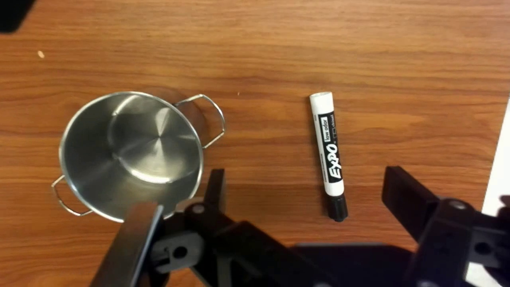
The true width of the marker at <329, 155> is 1.8 centimetres.
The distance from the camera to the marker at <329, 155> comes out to 26.3 centimetres.
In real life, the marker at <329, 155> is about 12.5 centimetres long.
